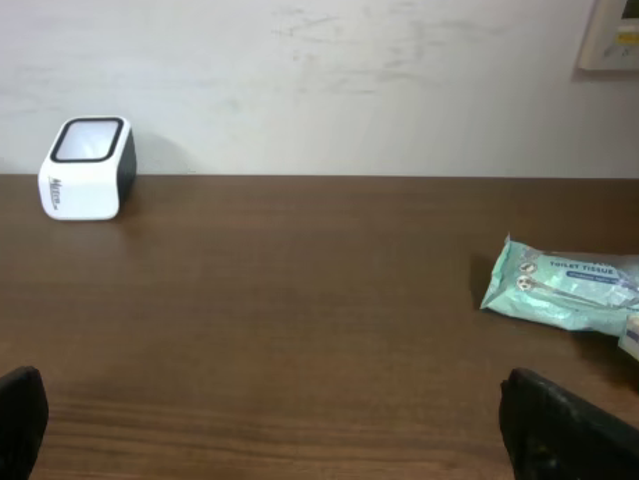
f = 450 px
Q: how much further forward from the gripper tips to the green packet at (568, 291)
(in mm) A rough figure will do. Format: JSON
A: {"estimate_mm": 219}
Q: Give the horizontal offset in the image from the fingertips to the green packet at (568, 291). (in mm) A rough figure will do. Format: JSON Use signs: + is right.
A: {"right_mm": 228}
